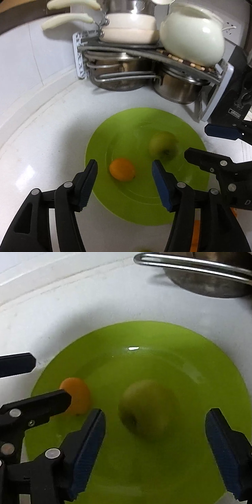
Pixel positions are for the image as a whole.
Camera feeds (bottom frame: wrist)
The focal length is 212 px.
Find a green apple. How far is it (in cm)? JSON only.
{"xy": [147, 409], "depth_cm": 16.9}
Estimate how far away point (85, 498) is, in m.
0.139
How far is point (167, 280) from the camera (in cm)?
34.6
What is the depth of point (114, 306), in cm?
30.9
